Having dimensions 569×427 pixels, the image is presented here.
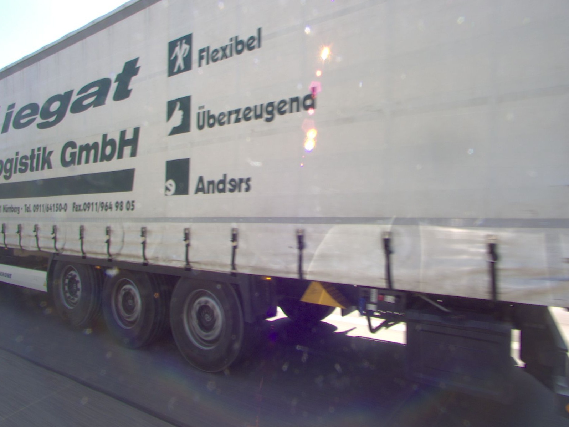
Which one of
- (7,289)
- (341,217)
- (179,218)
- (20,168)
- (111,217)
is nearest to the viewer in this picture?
(341,217)

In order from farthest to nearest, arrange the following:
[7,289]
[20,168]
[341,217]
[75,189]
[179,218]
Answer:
[7,289] → [20,168] → [75,189] → [179,218] → [341,217]

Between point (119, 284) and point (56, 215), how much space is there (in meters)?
1.56

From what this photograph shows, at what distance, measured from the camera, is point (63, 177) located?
196 inches

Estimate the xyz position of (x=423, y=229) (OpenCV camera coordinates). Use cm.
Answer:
(100, 11, 250)

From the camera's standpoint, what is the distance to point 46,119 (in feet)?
17.2

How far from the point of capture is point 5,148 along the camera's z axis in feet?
19.7

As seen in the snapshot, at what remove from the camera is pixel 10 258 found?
711cm

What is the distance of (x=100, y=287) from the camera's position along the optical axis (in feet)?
15.2

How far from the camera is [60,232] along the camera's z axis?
4.94 metres

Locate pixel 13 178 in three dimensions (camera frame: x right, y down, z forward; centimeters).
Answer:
(-447, -54, 582)

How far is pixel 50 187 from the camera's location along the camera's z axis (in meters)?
5.14

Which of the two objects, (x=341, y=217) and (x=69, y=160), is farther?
(x=69, y=160)

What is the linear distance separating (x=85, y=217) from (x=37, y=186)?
4.66ft

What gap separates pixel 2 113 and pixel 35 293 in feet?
11.9

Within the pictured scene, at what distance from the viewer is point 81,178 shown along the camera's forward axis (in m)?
4.70

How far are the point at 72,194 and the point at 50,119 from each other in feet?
4.13

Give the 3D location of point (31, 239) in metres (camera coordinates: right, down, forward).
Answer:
(-3.93, 0.39, 5.46)

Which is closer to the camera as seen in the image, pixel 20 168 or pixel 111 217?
pixel 111 217

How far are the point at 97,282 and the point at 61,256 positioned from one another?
207cm

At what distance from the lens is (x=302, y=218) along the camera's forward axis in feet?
9.01

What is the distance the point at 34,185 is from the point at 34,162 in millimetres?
341

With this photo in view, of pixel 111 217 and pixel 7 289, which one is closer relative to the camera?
pixel 111 217
